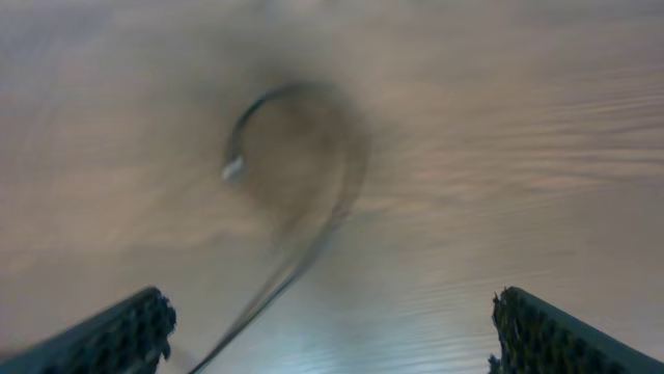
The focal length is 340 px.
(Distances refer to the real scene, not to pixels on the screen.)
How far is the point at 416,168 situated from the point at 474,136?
0.074 metres

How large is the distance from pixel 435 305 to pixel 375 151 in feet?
0.520

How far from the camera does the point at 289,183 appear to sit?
33.0 centimetres

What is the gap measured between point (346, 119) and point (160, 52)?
8.23 inches

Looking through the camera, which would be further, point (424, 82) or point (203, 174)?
point (424, 82)

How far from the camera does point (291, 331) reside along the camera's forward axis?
0.983 feet

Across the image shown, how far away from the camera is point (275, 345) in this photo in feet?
0.973

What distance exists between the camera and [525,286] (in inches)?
12.61

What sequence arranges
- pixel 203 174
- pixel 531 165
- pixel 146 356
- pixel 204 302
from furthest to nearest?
pixel 531 165 → pixel 203 174 → pixel 204 302 → pixel 146 356

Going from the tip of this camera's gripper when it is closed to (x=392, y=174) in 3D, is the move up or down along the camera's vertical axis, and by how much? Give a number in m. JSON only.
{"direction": "up", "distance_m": 0.047}

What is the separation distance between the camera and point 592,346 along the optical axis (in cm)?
6.3

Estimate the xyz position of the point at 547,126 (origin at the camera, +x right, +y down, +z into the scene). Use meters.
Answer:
(0.229, -0.066, 0.360)

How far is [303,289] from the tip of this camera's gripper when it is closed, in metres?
0.223

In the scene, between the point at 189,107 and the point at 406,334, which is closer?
the point at 406,334

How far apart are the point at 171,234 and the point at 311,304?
14.5 cm

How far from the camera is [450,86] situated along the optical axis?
36.4 centimetres

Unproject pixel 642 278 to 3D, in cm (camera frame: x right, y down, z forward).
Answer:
(30.4, 9.0, 32.9)

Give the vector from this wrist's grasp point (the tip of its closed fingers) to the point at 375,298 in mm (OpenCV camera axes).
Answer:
(38, 69, 215)

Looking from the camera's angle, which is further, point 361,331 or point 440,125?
point 440,125

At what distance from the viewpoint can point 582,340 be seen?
0.065 meters

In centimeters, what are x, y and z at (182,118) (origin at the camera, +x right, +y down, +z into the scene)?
(-15.4, -6.9, 33.8)

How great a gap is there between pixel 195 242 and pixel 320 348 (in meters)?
0.149

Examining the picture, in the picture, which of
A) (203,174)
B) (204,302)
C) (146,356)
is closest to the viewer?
(146,356)

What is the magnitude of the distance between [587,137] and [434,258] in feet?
0.718

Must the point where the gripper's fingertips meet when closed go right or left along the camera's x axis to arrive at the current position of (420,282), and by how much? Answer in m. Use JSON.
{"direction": "right", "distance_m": 0.082}

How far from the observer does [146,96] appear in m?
0.342

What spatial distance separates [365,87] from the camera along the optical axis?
35.7cm
